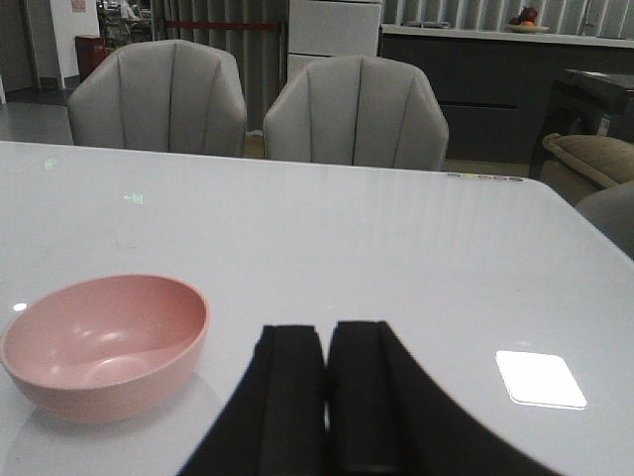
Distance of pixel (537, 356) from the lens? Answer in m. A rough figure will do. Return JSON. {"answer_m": 0.43}
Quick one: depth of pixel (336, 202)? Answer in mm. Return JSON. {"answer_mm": 740}
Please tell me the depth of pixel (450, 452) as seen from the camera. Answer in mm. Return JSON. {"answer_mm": 70}
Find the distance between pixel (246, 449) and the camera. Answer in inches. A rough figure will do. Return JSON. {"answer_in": 3}
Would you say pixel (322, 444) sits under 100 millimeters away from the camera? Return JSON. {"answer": true}
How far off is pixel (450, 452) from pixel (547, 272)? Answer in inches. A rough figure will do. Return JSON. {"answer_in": 22}
